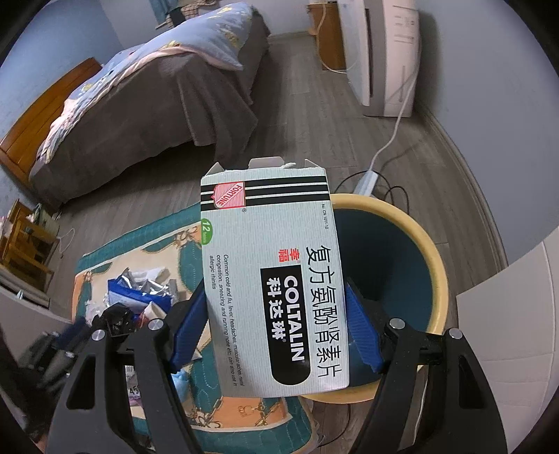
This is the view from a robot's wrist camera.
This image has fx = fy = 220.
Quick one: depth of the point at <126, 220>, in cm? About 79.2 centimeters from the camera.
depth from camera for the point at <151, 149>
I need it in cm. It's 71.2 centimeters away.
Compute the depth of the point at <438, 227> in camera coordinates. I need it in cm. Approximately 48.1 centimeters.
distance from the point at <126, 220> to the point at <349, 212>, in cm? Roughly 92.4 centimeters in a straight line.
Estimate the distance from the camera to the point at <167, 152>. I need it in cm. Close to 96.1 centimeters.
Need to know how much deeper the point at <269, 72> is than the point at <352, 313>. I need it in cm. Approximately 114.6 centimeters.
